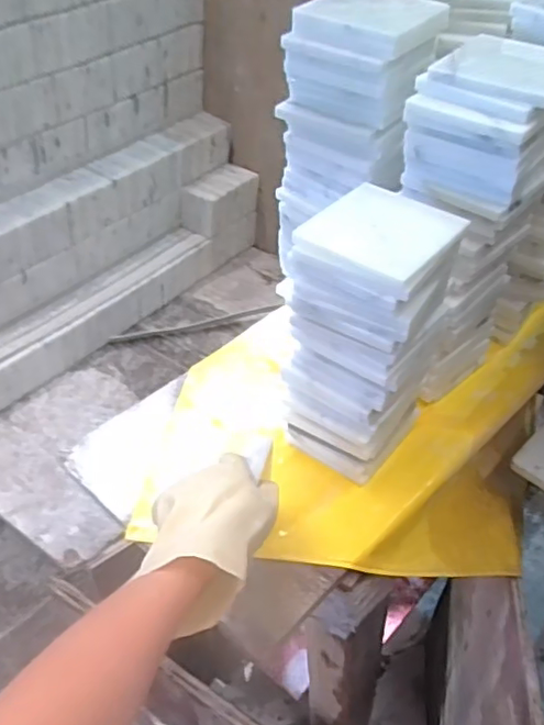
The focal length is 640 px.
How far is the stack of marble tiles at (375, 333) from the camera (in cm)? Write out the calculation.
Opposite edges: (397, 192), (328, 467)
True span ≈ 25.5 cm
Apparent span = √((397 − 328)² + (467 − 192)²) = 284 px
Depth = focal length × true span / apparent span = 640 × 25.5 / 284 = 57.5 cm
